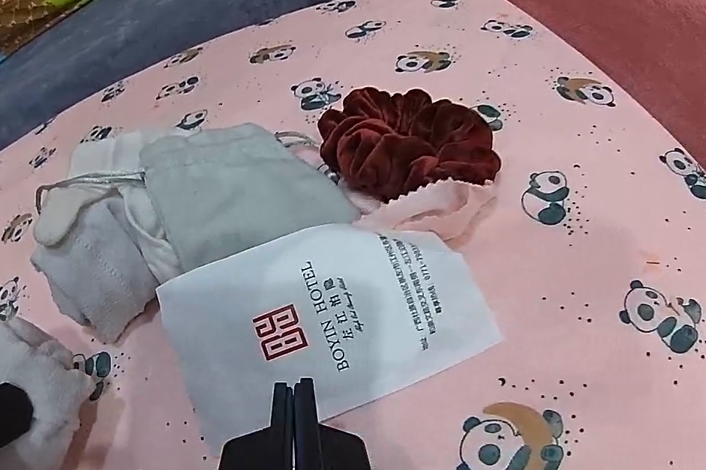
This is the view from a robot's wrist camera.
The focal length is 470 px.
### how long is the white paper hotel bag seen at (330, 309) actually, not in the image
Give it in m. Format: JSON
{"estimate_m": 0.107}

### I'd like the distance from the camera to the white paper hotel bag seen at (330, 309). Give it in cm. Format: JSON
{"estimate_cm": 15.1}

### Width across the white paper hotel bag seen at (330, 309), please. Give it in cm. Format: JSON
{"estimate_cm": 6.2}

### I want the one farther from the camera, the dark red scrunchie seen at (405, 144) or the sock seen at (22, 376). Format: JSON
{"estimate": "dark red scrunchie"}

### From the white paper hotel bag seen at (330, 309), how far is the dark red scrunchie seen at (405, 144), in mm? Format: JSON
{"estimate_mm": 74}

